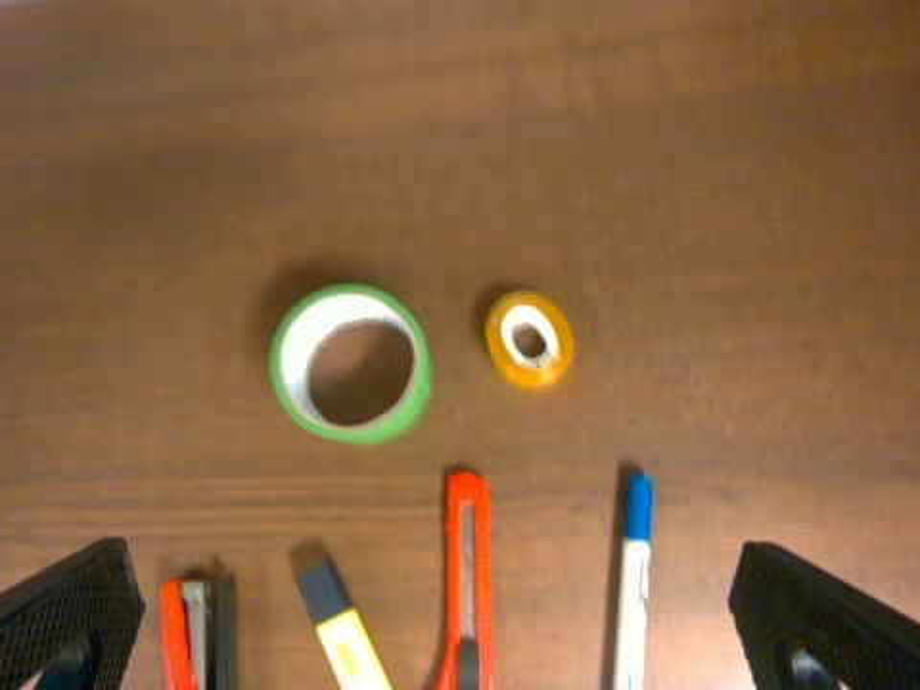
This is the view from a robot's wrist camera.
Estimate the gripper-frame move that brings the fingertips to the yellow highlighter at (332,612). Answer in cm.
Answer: In the end effector's frame, the offset from the fingertips to the yellow highlighter at (332,612) is 6.3 centimetres left, 22.0 centimetres down and 19.0 centimetres forward.
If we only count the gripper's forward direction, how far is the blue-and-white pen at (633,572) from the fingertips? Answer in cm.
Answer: Around 20.1 centimetres forward.
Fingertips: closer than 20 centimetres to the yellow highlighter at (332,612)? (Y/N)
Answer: N
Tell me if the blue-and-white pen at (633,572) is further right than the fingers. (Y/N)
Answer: Y
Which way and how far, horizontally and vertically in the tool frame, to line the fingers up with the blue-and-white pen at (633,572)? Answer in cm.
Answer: It's 11.1 centimetres right and 19.8 centimetres down in the gripper's frame.
